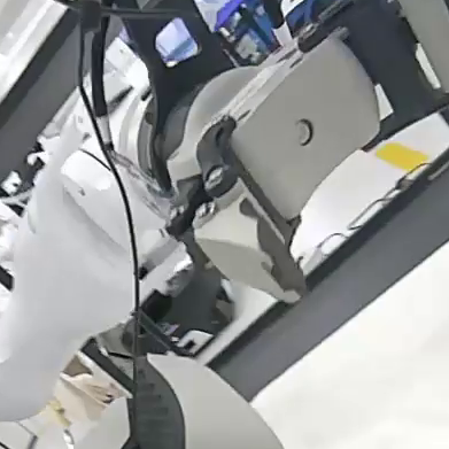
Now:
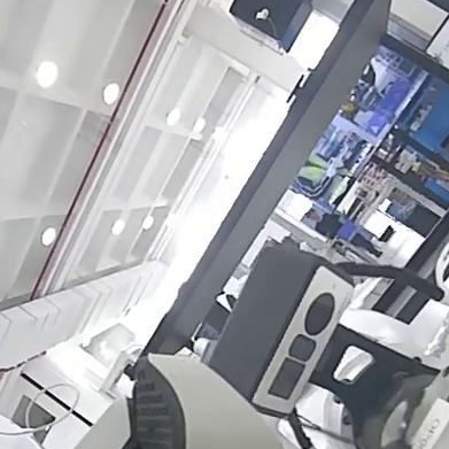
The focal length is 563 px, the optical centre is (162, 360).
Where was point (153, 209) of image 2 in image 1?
out of view
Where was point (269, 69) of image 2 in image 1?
out of view
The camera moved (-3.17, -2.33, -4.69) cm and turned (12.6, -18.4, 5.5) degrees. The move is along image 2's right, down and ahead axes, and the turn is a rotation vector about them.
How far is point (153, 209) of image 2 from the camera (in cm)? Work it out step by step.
In image 1: out of view, so can't triangulate
Estimated depth: about 585.6 cm
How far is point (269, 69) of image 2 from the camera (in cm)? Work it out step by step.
In image 1: out of view, so can't triangulate
Estimated depth: about 485.0 cm
